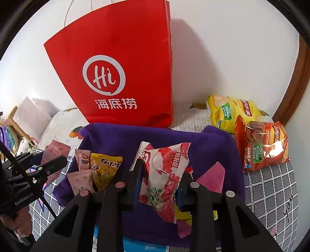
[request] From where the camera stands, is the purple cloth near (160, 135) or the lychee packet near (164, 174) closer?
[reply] the lychee packet
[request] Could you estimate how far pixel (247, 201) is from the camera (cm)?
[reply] Pixel (247, 201) sits about 15.7 cm away.
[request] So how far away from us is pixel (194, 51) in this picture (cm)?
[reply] Estimated at 23.1 cm.
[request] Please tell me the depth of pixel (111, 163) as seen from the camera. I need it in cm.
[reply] It's roughly 21.6 cm from the lens.
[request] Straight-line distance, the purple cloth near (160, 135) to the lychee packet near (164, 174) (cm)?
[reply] Around 15.8 cm, point to point.
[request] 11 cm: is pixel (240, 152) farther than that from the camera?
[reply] Yep.
